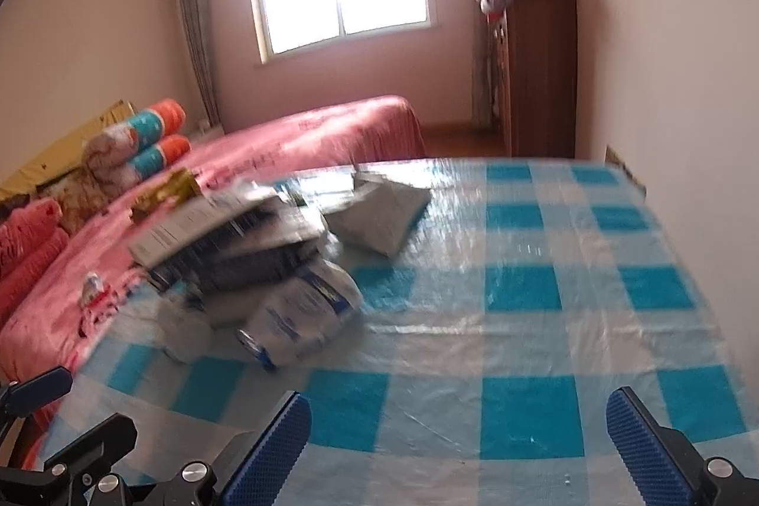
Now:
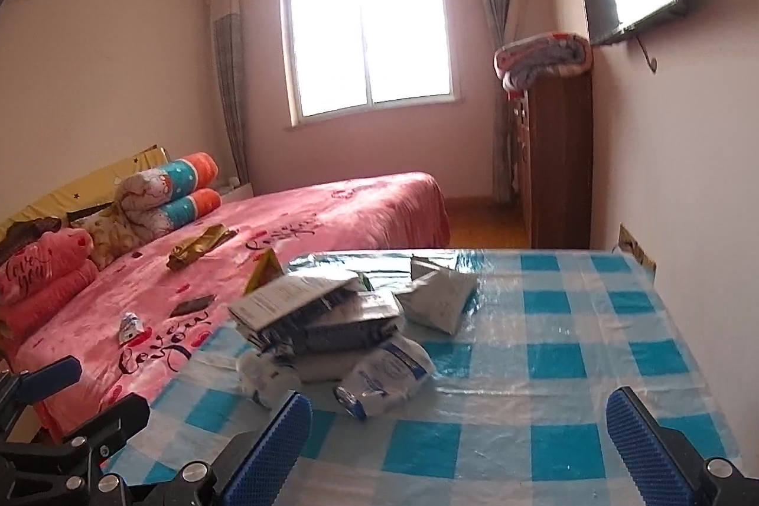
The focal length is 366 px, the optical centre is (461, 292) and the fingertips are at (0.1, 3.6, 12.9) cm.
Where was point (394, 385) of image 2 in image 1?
[308, 324]
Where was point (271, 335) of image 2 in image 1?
[170, 273]
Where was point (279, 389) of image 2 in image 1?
[183, 336]
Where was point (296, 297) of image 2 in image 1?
[198, 224]
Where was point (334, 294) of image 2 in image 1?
[247, 216]
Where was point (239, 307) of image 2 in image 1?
[135, 244]
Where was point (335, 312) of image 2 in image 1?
[247, 238]
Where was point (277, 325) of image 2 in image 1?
[177, 259]
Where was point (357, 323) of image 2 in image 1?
[270, 250]
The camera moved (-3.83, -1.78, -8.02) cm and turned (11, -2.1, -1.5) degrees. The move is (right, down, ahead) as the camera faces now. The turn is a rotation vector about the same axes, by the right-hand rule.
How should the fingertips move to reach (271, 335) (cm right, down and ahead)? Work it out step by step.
In image 1: (170, 273)
Lens distortion: too large to triangulate
Depth by eye ≈ 29.1 cm
Right of the camera ≈ -16.9 cm
Down from the camera ≈ 3.9 cm
Offset = (right, down, depth) − fingertips = (-16.9, 3.9, 29.1) − (0.1, 3.6, 12.9) = (-17.0, 0.3, 16.2) cm
Would closing now pinch that exact spot? no
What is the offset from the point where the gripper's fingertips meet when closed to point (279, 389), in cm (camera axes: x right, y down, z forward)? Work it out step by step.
In image 1: (183, 336)
Lens distortion: too large to triangulate
Depth by eye ≈ 29.4 cm
Right of the camera ≈ -16.5 cm
Down from the camera ≈ 8.9 cm
Offset = (right, down, depth) − fingertips = (-16.5, 8.9, 29.4) − (0.1, 3.6, 12.9) = (-16.6, 5.3, 16.5) cm
Would closing now pinch that exact spot? no
